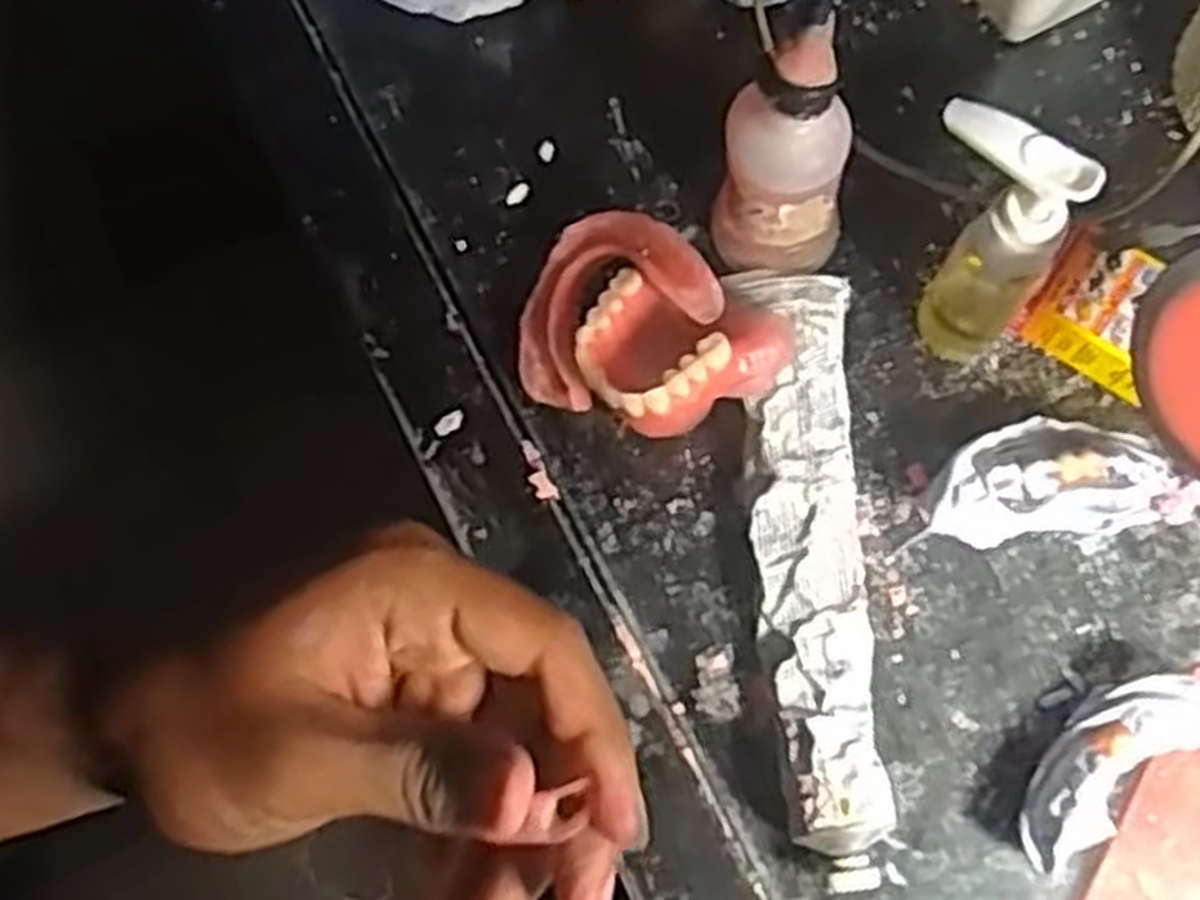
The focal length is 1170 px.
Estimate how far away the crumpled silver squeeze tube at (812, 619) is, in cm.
36.0
